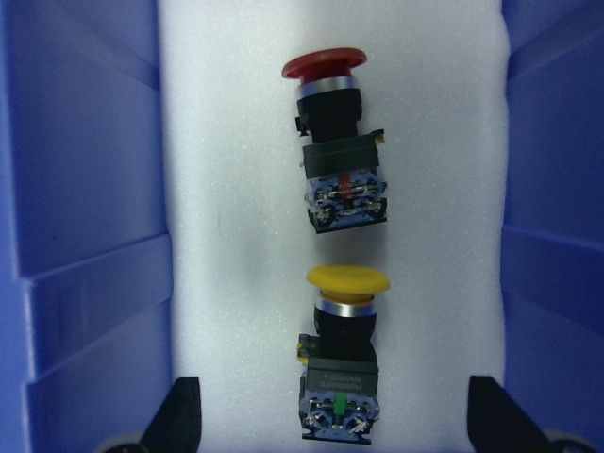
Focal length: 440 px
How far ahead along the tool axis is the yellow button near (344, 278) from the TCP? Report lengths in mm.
Estimated 41 millimeters.

